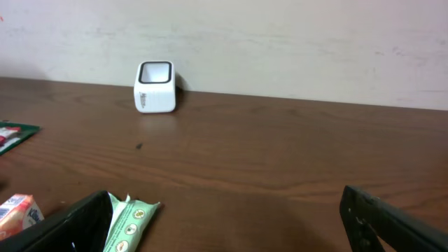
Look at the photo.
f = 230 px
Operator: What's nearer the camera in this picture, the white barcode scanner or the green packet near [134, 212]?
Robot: The green packet
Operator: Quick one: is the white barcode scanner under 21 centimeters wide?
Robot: Yes
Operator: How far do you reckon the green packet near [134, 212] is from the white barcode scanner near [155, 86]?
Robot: 29.8 centimeters
